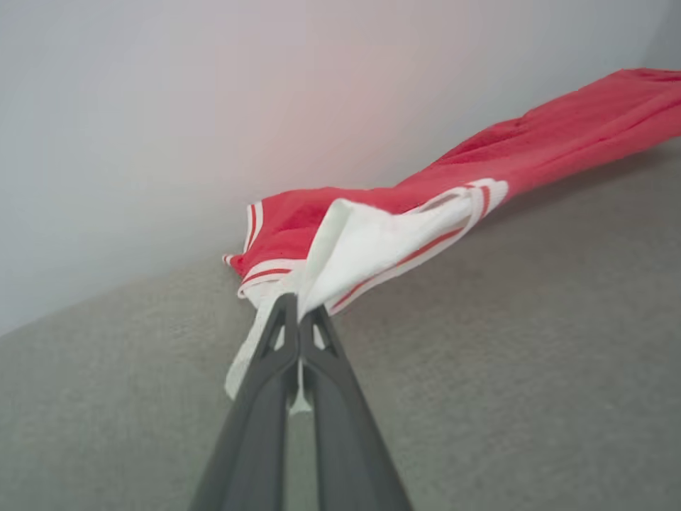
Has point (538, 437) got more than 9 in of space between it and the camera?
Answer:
Nope.
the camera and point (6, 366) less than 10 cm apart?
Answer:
Nope.
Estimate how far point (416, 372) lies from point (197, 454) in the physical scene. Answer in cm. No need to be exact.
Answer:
About 12 cm.
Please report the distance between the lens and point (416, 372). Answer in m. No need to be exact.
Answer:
That's 0.19 m.
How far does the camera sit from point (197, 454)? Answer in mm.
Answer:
170 mm from the camera.
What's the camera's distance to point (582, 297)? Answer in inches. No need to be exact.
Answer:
8 in.
